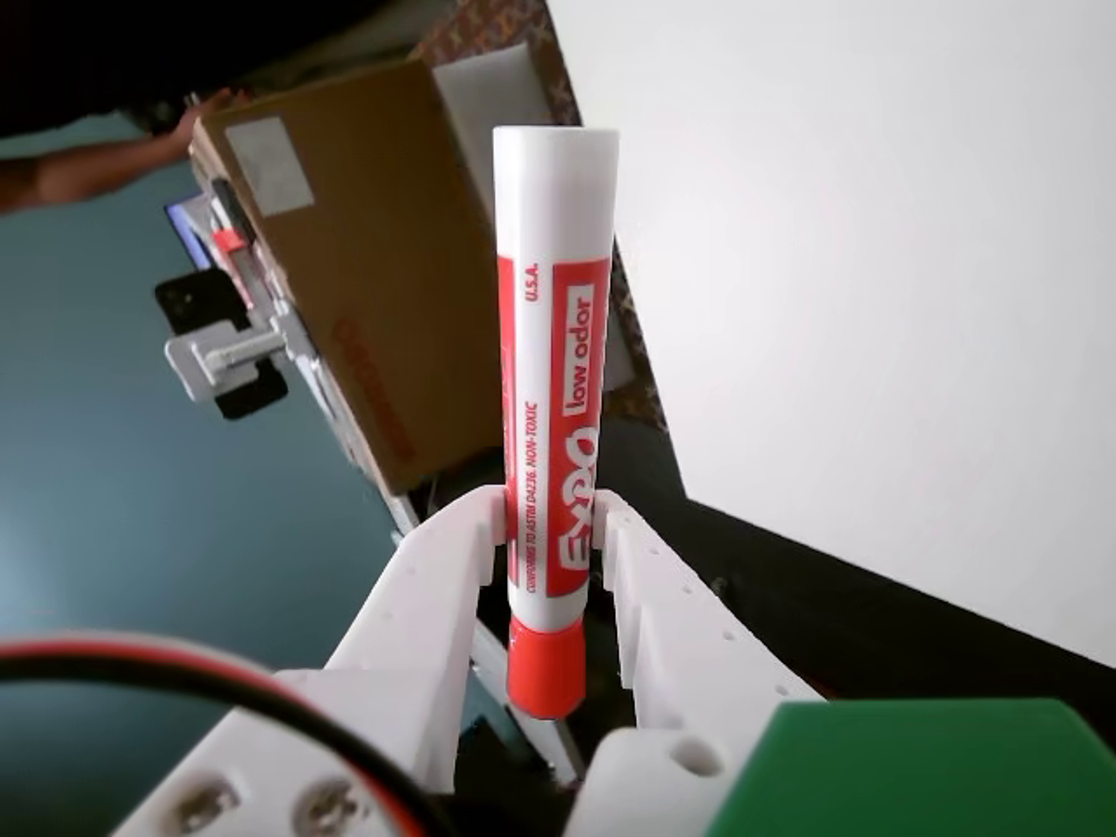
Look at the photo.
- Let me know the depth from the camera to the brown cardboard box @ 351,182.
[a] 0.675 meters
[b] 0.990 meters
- [a]
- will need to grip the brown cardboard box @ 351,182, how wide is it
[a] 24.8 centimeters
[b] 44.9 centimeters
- [a]
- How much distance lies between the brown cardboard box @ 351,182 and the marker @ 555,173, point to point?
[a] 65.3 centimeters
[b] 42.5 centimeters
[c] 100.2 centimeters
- [a]
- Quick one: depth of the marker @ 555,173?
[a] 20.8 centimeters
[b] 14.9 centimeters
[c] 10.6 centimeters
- [c]
